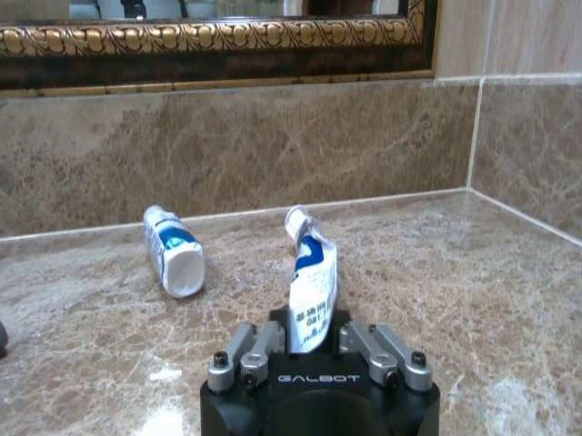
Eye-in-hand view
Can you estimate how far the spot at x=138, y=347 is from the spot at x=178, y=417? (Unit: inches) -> 2.6 inches
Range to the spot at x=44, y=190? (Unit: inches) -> 14.1 inches
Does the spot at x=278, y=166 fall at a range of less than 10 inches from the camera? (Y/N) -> N
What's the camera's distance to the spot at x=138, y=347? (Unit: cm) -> 20.9 centimetres
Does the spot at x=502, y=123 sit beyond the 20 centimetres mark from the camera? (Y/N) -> Y
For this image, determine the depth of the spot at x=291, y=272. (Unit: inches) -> 11.1 inches
